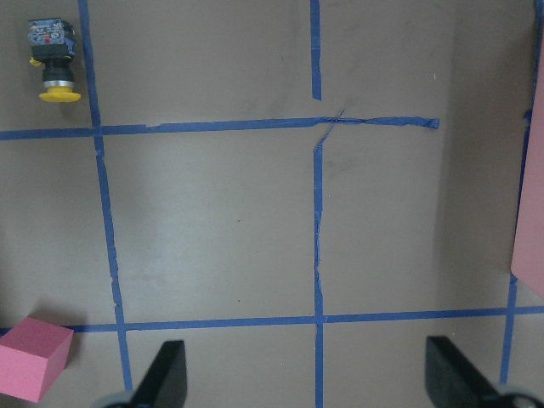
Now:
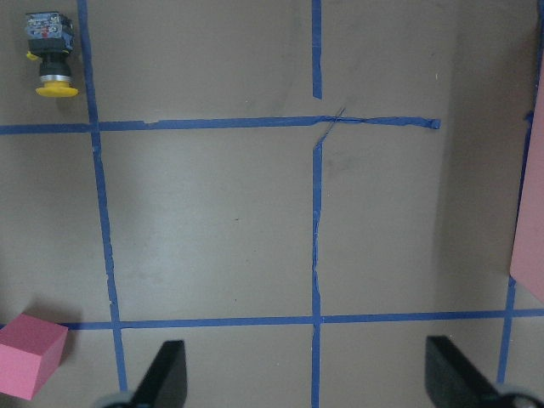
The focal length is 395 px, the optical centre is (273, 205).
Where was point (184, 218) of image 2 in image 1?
[187, 220]
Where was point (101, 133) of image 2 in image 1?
[104, 137]
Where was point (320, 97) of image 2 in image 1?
[319, 98]
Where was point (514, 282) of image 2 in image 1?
[515, 280]
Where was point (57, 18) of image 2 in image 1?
[59, 24]
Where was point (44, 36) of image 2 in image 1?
[47, 42]
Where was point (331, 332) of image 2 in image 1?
[334, 332]
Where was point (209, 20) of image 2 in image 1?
[209, 24]
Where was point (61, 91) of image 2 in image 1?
[64, 96]
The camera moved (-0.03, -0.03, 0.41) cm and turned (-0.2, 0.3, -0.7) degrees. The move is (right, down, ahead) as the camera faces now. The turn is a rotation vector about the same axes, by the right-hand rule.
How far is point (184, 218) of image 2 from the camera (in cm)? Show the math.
Match in image 1: (187, 220)
Lens distortion: small
Corrected for the turn = (187, 220) rotated by (0.2, -0.3, 0.7) degrees = (185, 218)
Shift in x = 185 - 184 = 1 px, too small to triangulate
Depth ≈ 45.0 cm
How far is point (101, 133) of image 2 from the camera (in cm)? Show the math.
Match in image 1: (104, 137)
Lens distortion: small
Corrected for the turn = (104, 137) rotated by (0.2, -0.3, 0.7) degrees = (102, 133)
Shift in x = 102 - 101 = 1 px, too small to triangulate
Depth ≈ 43.1 cm
